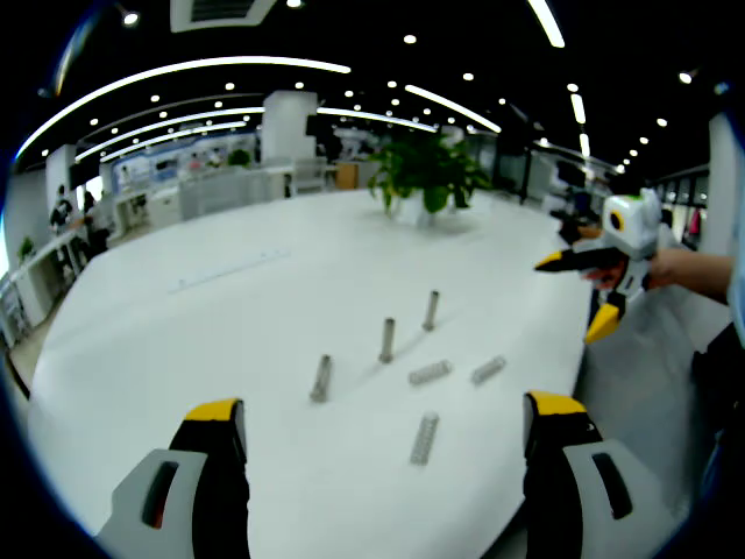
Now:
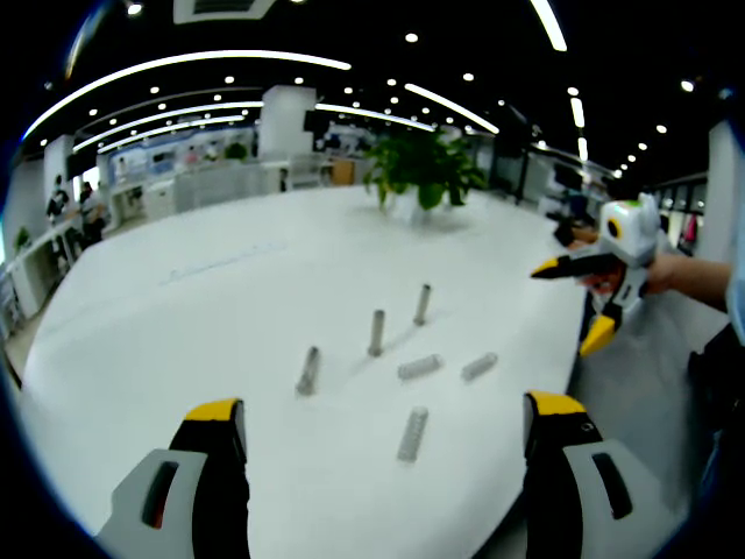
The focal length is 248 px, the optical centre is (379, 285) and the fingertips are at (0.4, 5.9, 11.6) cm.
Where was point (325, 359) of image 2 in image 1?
[337, 367]
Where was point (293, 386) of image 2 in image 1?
[307, 393]
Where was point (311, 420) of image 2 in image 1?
[322, 426]
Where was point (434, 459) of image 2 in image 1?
[443, 462]
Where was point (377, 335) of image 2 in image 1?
[388, 342]
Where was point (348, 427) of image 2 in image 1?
[361, 433]
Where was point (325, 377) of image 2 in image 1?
[337, 384]
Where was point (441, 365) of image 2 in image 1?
[450, 370]
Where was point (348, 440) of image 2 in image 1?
[361, 446]
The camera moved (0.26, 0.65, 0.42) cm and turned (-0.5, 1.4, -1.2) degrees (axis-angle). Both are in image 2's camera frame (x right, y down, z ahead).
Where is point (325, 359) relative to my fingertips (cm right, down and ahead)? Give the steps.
Same point in image 1: (337, 367)
Lens distortion: small
Corrected for the turn = (337, 367) rotated by (0.5, -1.4, 1.2) degrees = (329, 364)
Disparity in y = 364 − 359 = 5 px, too small to triangulate
Estimated depth ≈ 26.0 cm
Right of the camera ≈ -6.0 cm
Down from the camera ≈ 8.2 cm
Offset = (right, down, depth) − fingertips = (-6.0, 8.2, 26.0) − (0.4, 5.9, 11.6) = (-6.4, 2.3, 14.4) cm
Between the fingers? no
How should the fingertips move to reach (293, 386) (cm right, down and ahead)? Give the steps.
Same point in image 1: (307, 393)
Lens distortion: small
Corrected for the turn = (307, 393) rotated by (0.5, -1.4, 1.2) degrees = (298, 390)
Disparity in x = 298 − 293 = 5 px, too small to triangulate
Estimated depth ≈ 22.4 cm
Right of the camera ≈ -8.6 cm
Down from the camera ≈ 10.1 cm
Offset = (right, down, depth) − fingertips = (-8.6, 10.1, 22.4) − (0.4, 5.9, 11.6) = (-9.0, 4.2, 10.8) cm
Between the fingers? no
